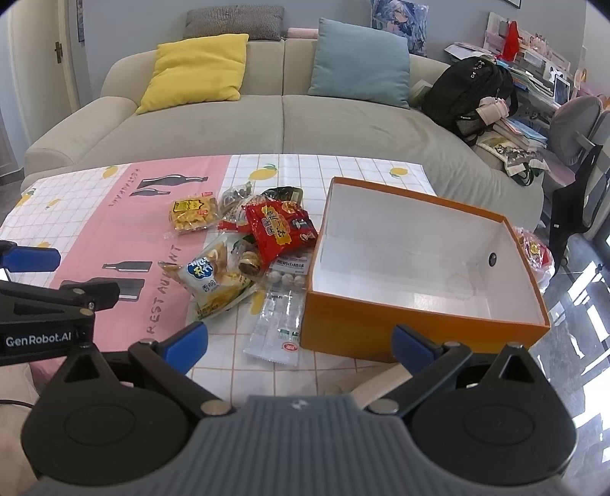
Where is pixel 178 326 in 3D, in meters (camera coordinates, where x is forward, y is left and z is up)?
(0.345, 0.162, -0.091)

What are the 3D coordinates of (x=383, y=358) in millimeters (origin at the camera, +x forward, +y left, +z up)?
(319, -98, -122)

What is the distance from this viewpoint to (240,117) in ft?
2.820

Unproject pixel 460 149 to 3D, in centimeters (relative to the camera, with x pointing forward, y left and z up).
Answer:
(84.4, -56.1, 37.9)

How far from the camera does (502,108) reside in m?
0.793

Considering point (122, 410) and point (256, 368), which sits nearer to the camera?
point (122, 410)

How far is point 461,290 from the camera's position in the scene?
1.350ft

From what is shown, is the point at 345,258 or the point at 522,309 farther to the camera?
the point at 345,258

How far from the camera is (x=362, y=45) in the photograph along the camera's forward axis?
39.07 inches

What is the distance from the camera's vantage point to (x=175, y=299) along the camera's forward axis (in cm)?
37.4

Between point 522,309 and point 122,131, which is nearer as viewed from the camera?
point 522,309

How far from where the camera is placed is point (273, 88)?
1.162 meters

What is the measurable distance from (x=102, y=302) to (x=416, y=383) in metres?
0.168

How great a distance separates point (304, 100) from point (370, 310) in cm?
102.8

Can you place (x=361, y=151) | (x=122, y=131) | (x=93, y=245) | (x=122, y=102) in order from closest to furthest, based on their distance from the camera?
(x=93, y=245) < (x=361, y=151) < (x=122, y=131) < (x=122, y=102)

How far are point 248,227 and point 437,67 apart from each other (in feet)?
4.525

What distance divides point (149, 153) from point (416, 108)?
111.1cm

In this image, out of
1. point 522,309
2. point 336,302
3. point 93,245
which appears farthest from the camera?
point 93,245

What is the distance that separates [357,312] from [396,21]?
1504mm

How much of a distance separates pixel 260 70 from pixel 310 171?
842 millimetres

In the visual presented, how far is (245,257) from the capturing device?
1.317 ft

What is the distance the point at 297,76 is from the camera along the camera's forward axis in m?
1.140

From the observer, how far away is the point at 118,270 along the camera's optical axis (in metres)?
0.402
